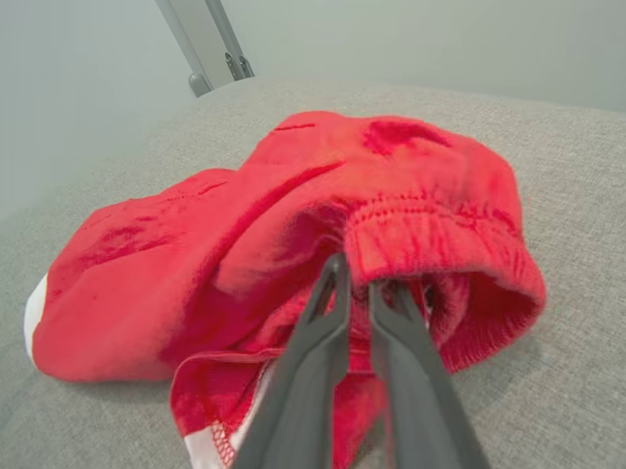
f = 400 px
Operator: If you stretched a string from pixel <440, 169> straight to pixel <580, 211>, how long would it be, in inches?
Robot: 4.5 inches
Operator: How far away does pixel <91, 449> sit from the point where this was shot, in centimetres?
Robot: 18.7 centimetres
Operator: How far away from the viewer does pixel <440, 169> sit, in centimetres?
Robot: 12.0 centimetres
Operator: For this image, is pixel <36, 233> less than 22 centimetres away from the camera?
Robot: Nope
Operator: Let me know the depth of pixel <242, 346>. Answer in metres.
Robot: 0.166 metres
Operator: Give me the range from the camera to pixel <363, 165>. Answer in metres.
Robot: 0.128 metres
